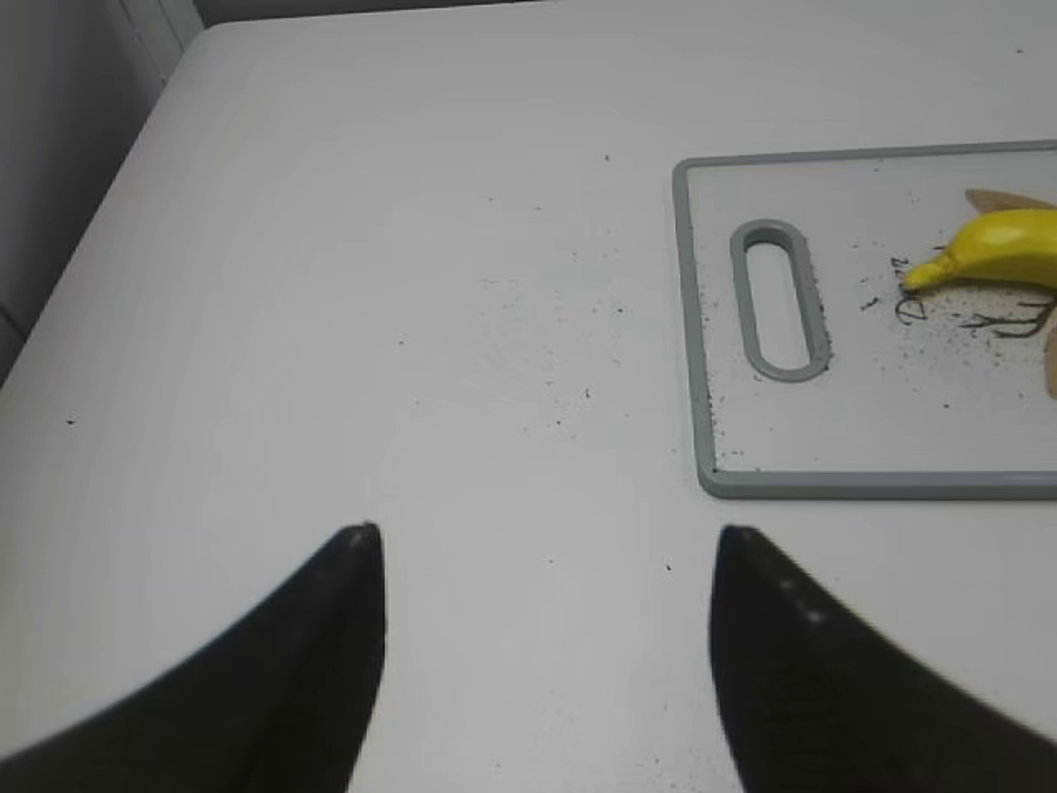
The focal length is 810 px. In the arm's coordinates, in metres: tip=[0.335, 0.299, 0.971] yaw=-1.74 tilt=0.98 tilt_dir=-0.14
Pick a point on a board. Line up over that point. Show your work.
Board: pixel (859, 415)
Spot straight below the gripper: below the image
Error right in the image: about 0.137 m
Error up in the image: about 0.159 m
Image right, in the arm's axes = (cos(yaw), sin(yaw)) = (cos(-1.74), sin(-1.74)) = (-0.168, -0.986)
Image up, in the arm's axes = (-sin(yaw), cos(yaw)) = (0.986, -0.168)
Move = error right * image right + error up * image up = 0.137 * (-0.168, -0.986) + 0.159 * (0.986, -0.168) = (0.134, -0.162) m
New position = tip + move = (0.335, 0.299) + (0.134, -0.162) = (0.469, 0.137) m
Distance to move = sqrt(0.134^2 + (-0.162)^2) = 0.210 m
Already lined up (within 0.02 m)? 0.210 >= 0.02, so no
